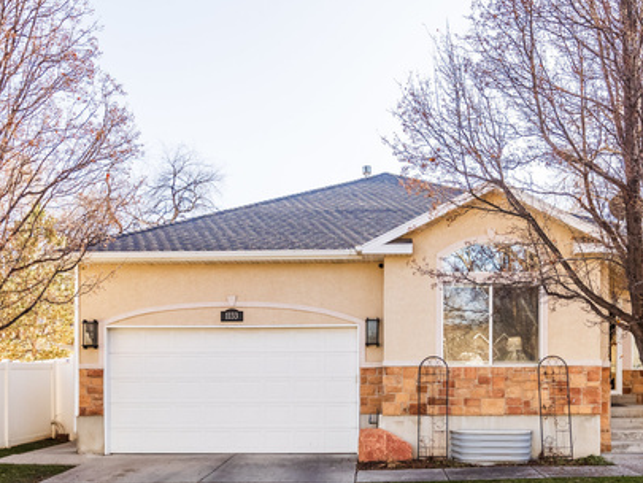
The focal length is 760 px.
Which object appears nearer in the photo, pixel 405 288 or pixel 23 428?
pixel 405 288

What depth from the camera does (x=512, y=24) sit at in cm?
854

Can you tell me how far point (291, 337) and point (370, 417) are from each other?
192 centimetres

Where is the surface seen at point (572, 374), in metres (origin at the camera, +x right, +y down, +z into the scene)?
(3.96, 2.09, 11.82)

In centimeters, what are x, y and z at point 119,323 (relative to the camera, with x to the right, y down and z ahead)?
(-350, 143, 1332)

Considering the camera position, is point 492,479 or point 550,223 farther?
point 550,223

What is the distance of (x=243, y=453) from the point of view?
1293 cm

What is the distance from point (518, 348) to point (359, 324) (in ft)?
8.68

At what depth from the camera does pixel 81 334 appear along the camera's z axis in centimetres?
1334

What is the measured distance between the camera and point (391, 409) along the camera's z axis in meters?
12.0

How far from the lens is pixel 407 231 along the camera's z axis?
12072mm

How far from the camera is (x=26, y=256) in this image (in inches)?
377

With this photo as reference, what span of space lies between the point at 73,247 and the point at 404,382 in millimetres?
5425

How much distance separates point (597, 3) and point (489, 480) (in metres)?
6.11

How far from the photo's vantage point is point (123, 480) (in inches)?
426

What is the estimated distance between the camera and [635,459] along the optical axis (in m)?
11.5

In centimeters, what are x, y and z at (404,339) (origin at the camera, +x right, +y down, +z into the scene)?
(132, 157, 1212)

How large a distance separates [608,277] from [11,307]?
338 inches

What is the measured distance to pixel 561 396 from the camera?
11798mm

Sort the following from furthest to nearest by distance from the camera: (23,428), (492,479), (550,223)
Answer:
(23,428)
(550,223)
(492,479)

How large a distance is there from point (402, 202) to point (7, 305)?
27.8 ft

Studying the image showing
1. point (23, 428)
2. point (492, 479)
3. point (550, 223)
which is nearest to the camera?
point (492, 479)

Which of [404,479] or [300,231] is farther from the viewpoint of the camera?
[300,231]
